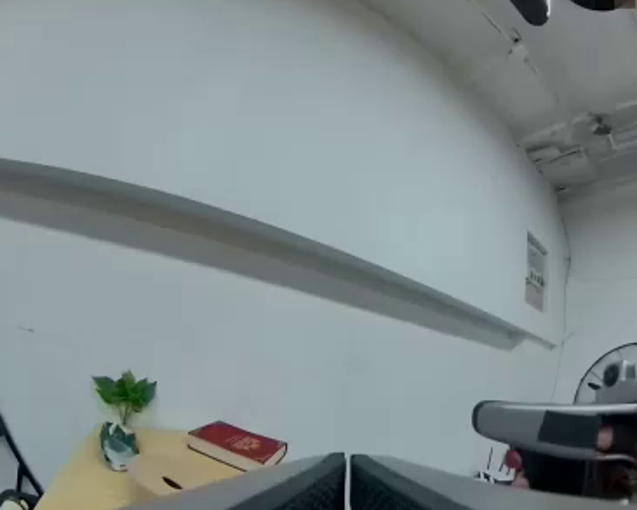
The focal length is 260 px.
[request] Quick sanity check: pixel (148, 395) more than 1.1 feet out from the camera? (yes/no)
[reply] yes
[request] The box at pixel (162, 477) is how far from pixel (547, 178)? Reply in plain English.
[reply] distance from pixel (547, 178) to the box at pixel (162, 477) is roughly 11.4 feet
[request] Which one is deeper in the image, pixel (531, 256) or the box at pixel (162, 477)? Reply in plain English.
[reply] Depth comparison of the box at pixel (162, 477) and pixel (531, 256): the farther is pixel (531, 256).
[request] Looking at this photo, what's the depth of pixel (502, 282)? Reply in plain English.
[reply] The range from the camera to pixel (502, 282) is 4.7 feet.
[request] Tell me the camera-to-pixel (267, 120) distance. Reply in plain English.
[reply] Measured from the camera, pixel (267, 120) is 3.2 feet away.
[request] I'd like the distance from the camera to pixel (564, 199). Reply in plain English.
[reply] The z-distance from the camera to pixel (564, 199) is 7.3 feet.
